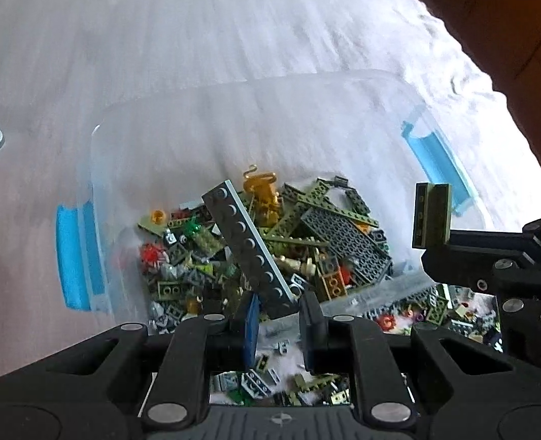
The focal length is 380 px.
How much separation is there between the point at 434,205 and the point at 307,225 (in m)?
0.198

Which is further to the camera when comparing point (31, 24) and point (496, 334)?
point (31, 24)

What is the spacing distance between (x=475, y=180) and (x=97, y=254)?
45.2 centimetres

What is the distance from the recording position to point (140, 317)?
1.082 feet

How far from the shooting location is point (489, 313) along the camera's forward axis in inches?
14.43

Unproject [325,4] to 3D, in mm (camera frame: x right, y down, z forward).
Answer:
(100, -398, 616)

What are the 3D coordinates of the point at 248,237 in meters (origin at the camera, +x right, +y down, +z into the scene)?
(-0.009, 0.007, 0.157)

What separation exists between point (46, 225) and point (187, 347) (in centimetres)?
35.3

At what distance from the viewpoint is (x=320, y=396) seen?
313 mm

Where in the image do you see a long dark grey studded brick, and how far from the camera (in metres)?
(247, 249), 0.157 metres

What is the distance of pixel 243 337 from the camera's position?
106mm

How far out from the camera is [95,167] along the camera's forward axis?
244 millimetres

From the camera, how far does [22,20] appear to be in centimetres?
52.8

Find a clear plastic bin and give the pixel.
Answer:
[105,168]

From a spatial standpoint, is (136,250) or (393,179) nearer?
(136,250)

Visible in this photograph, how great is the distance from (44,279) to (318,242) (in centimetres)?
27.7

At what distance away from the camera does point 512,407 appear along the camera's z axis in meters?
0.053

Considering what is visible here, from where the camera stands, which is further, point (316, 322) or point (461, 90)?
point (461, 90)

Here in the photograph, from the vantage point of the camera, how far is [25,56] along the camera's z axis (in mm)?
479
